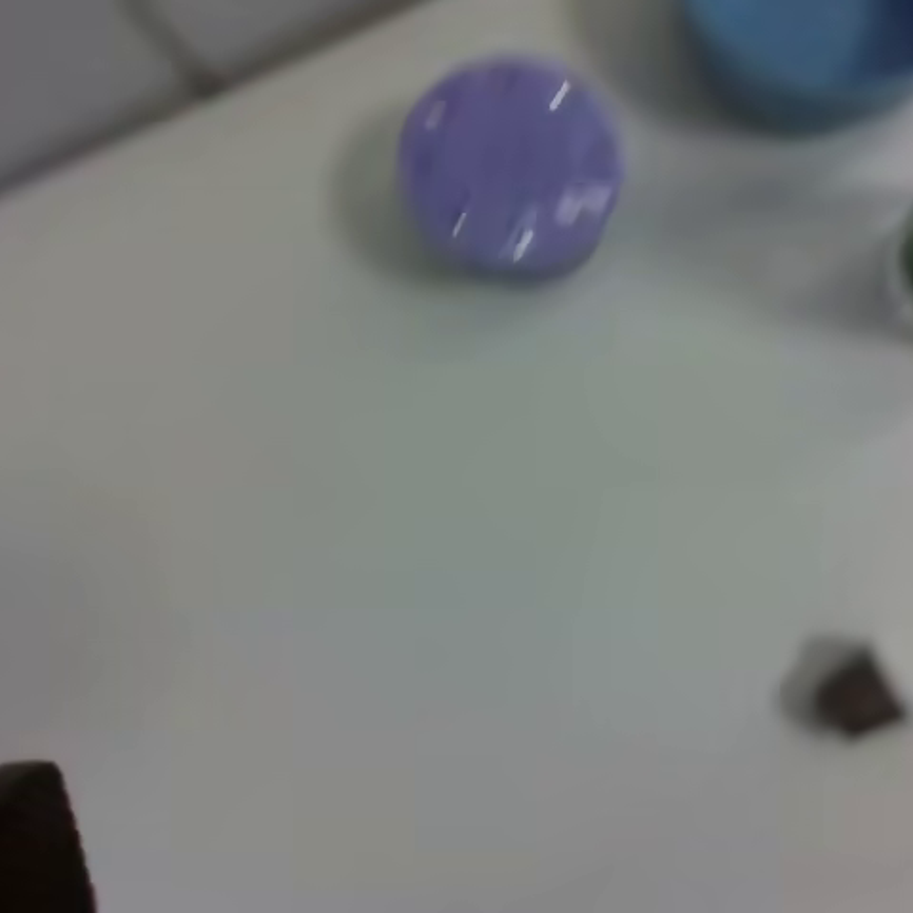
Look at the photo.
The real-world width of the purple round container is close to 2.9 in.
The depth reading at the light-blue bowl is 16.9 in.
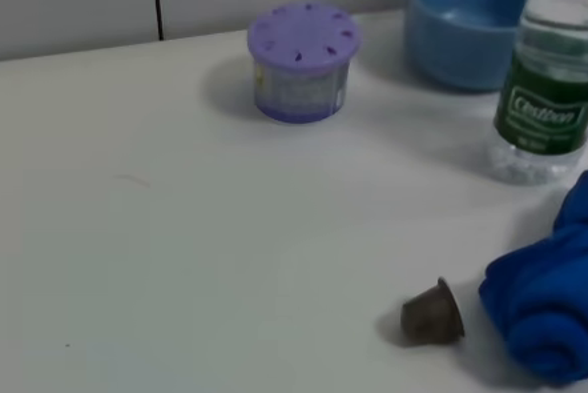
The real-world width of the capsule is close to 1.3 in.
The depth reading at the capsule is 17.3 in.
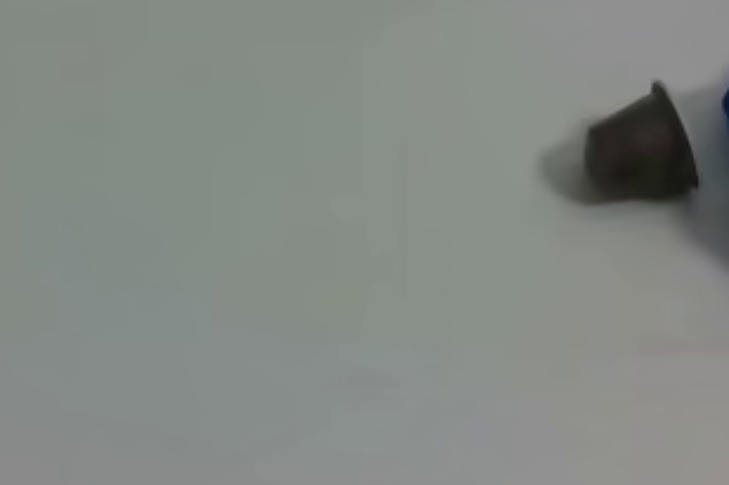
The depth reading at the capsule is 17.2 in.
